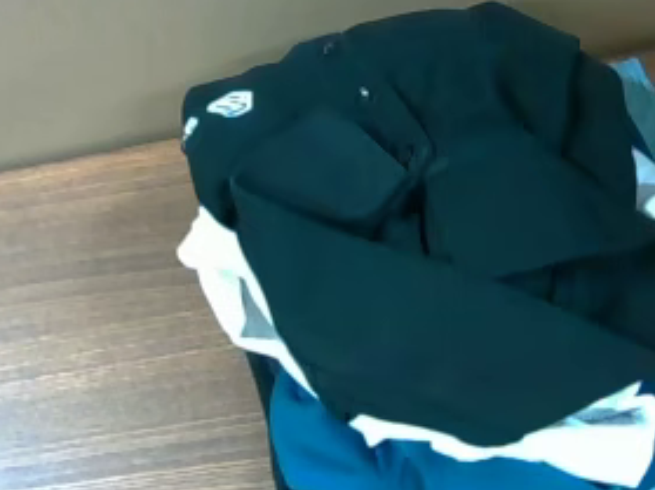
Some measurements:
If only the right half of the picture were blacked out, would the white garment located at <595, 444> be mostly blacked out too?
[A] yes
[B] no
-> A
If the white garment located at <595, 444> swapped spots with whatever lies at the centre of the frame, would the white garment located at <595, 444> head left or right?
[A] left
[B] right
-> A
